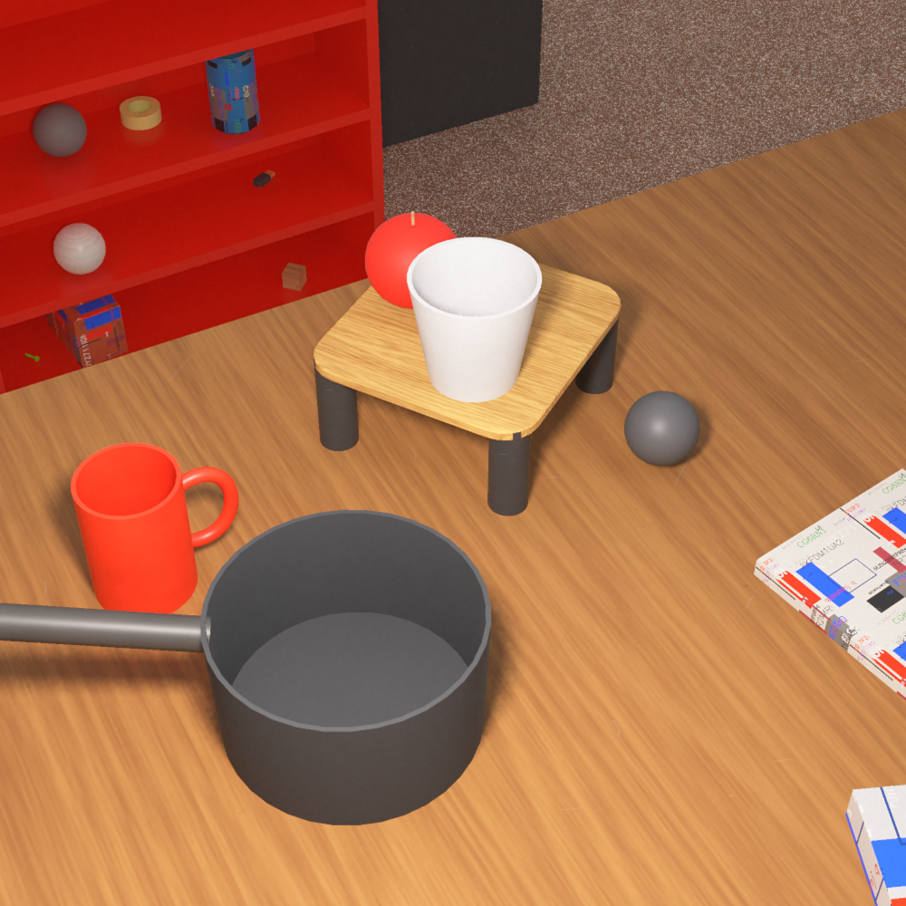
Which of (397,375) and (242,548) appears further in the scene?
(397,375)

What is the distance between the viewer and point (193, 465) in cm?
117.0

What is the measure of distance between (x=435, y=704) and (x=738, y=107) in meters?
2.038

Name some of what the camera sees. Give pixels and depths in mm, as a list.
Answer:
- cup (474, 290): 1115 mm
- pot (325, 660): 1033 mm

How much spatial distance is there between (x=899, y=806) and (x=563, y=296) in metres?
0.444

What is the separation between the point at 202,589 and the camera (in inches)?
42.63

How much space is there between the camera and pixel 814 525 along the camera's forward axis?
110.6 cm

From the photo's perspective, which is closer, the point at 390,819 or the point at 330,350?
the point at 390,819

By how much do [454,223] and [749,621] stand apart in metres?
1.516

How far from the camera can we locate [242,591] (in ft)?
3.268

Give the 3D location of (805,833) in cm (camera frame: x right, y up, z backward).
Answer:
(20.7, -22.3, -94.5)

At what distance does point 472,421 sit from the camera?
1.084 m

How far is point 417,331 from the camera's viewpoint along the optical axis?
115.3 centimetres

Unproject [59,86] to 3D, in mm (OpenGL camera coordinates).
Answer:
(-465, 433, -1903)

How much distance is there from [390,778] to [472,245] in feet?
1.226

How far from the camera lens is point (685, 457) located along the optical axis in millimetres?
1149

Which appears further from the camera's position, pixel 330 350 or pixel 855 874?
pixel 330 350

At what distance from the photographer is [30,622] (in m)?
0.918
